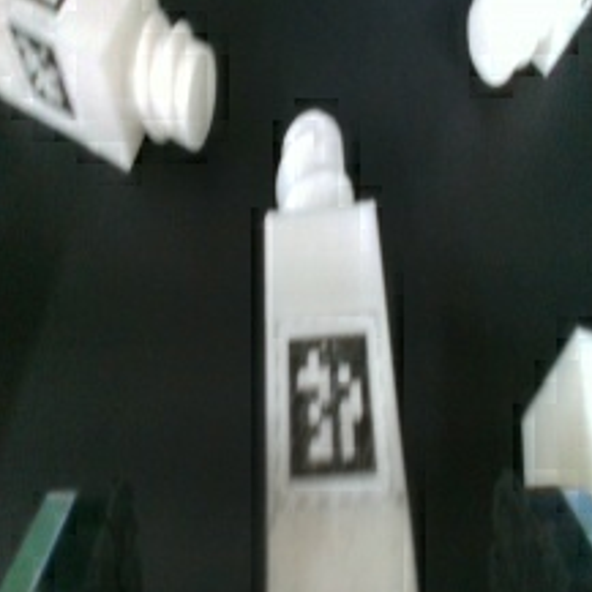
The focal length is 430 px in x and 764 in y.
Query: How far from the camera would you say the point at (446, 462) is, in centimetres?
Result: 12.5 centimetres or so.
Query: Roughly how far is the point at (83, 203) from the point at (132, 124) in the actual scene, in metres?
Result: I'd say 0.024 metres.
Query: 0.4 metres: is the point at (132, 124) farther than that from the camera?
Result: no
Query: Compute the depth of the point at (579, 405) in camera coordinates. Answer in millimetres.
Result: The point at (579, 405) sits about 100 millimetres away.
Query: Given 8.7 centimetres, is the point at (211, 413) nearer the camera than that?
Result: no
